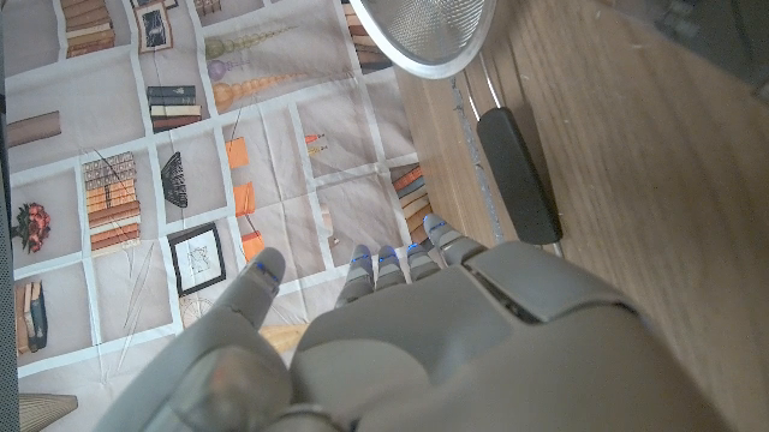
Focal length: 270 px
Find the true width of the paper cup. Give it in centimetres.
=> not in this picture
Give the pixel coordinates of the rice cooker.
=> no rice cooker in view
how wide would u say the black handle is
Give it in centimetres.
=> roughly 2.6 cm
